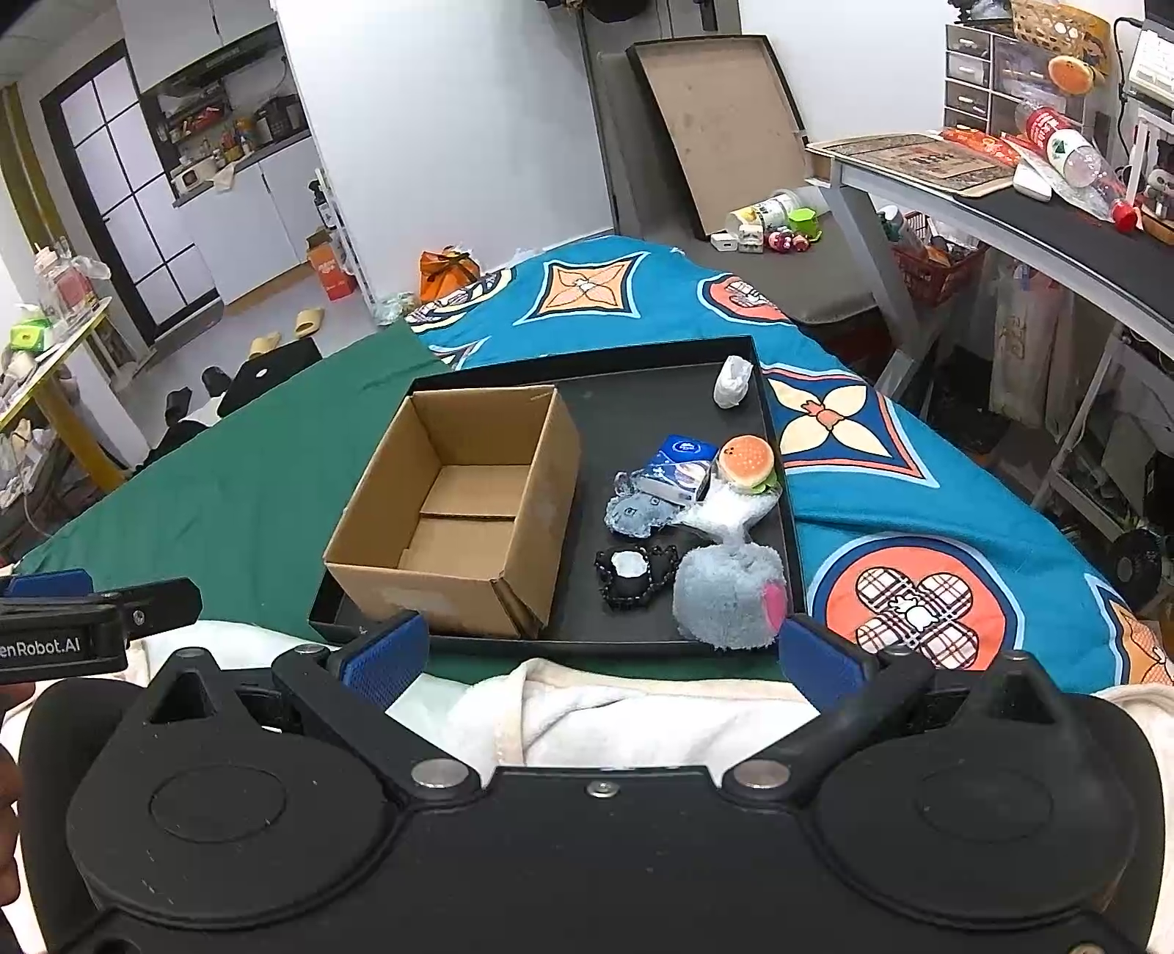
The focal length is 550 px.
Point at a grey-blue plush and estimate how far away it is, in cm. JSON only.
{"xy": [643, 511], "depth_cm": 46.1}
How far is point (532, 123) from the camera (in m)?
1.527
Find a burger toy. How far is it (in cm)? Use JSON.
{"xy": [745, 462], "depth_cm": 46.2}
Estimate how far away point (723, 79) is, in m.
0.855
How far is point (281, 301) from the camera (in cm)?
231.2
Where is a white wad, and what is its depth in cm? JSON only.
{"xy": [723, 511], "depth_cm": 43.5}
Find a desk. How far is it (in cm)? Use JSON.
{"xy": [1012, 205], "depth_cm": 34.6}
